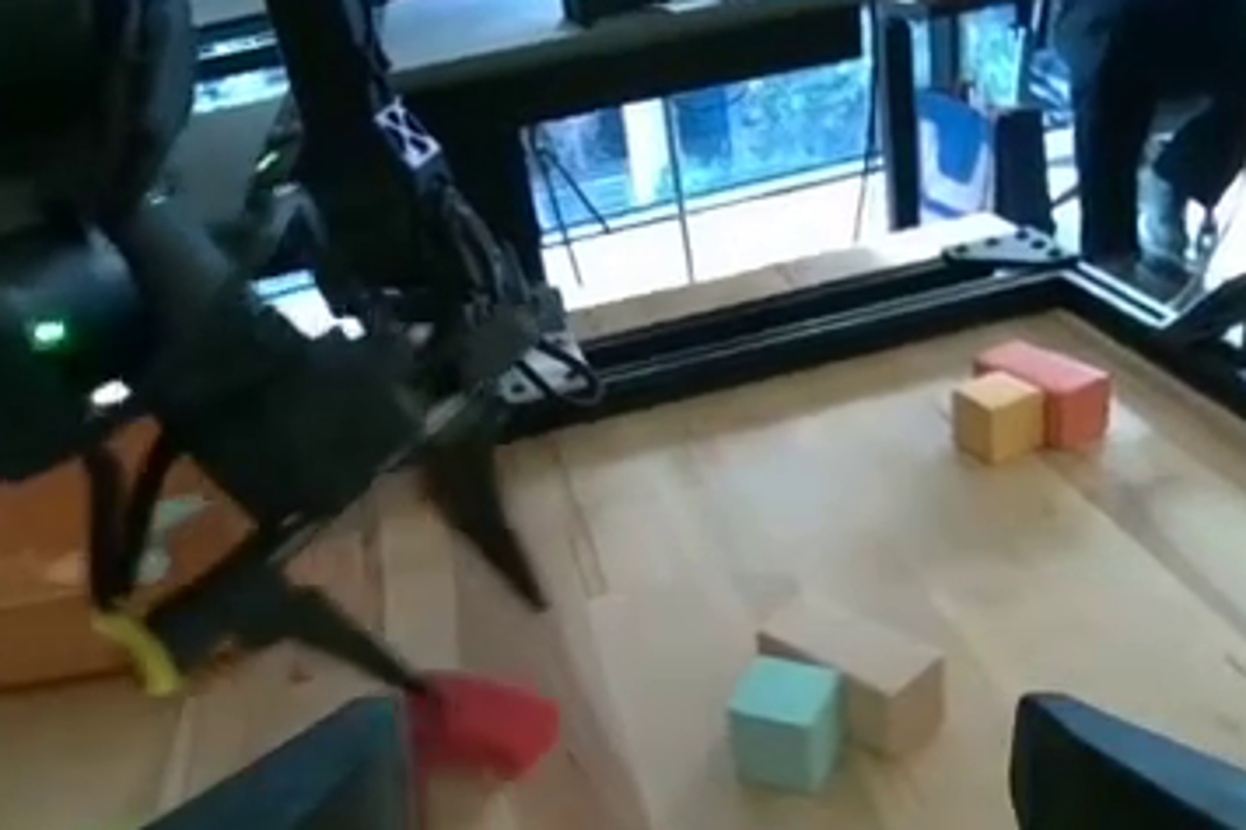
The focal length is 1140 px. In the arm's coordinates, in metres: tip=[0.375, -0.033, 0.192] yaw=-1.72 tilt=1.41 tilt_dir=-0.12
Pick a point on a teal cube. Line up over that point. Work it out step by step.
Teal cube: pixel (785, 712)
Spot straight below the gripper: below the picture
Error right in the picture: about 0.015 m
Error up in the picture: about 0.207 m
Picture right, in the arm's axes = (cos(yaw), sin(yaw)) = (cos(-1.72), sin(-1.72)) = (-0.149, -0.989)
Picture up, in the arm's axes = (-sin(yaw), cos(yaw)) = (0.989, -0.149)
Move = error right * picture right + error up * picture up = 0.015 * (-0.149, -0.989) + 0.207 * (0.989, -0.149) = (0.202, -0.046) m
New position = tip + move = (0.375, -0.033) + (0.202, -0.046) = (0.577, -0.079) m
Distance to move = sqrt(0.202^2 + (-0.046)^2) = 0.207 m
Lined up before the move (within 0.02 m)? 0.207 >= 0.02, so no
